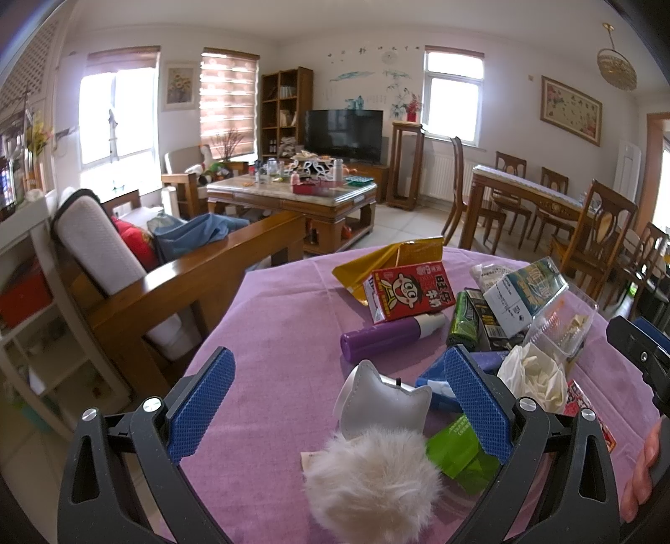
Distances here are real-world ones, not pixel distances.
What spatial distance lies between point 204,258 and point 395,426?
0.724 metres

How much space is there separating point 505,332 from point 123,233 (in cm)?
101.7

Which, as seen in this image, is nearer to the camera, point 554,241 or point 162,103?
point 554,241

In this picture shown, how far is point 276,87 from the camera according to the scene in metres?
3.082

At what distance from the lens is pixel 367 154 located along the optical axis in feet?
9.981

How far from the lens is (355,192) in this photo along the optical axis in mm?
1813

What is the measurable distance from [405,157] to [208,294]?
2.948 metres

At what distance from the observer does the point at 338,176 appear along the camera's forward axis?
1898 mm

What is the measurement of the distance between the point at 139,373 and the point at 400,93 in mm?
3696

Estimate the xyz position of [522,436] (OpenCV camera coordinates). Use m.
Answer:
(0.052, 0.044, 0.048)

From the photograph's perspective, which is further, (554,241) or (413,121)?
(413,121)

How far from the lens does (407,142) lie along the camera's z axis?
2.776 m

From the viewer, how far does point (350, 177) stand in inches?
79.62

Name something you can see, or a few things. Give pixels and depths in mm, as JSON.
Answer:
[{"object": "fur ball", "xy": [373, 481], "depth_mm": 89}]

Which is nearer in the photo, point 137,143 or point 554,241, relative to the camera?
point 554,241

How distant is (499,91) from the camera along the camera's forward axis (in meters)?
1.989

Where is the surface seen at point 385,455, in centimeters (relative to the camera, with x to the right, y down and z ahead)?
(2.3, 8.2, 10.0)

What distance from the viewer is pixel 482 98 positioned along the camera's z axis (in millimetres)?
2155
